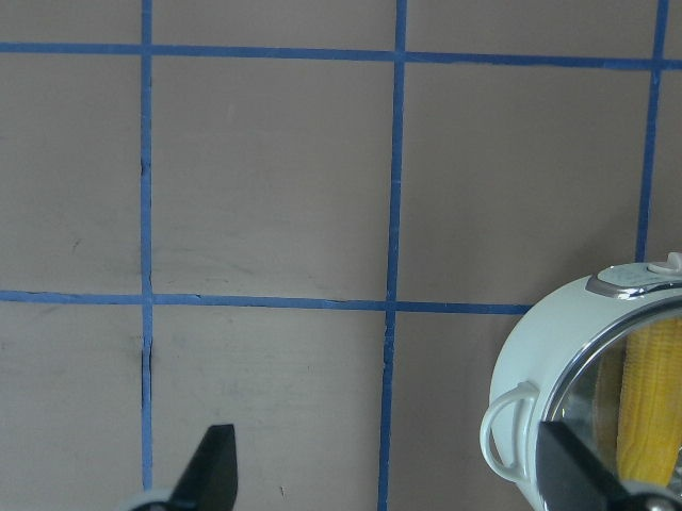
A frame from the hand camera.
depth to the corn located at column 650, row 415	0.399 metres
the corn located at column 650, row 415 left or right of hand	Right
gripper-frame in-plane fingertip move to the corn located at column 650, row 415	Right by 0.237 metres, then down by 0.096 metres
